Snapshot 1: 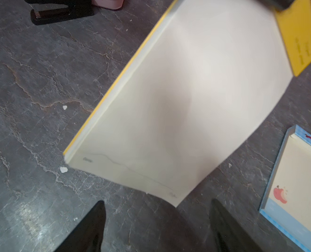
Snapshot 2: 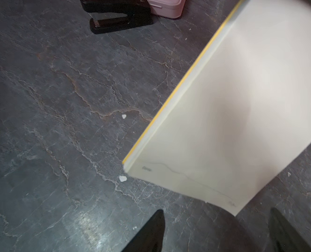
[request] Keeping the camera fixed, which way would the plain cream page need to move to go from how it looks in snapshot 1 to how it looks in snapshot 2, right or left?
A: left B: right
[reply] B
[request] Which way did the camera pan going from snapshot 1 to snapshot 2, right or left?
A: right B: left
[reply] B
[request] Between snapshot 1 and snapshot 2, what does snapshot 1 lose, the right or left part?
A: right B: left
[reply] B
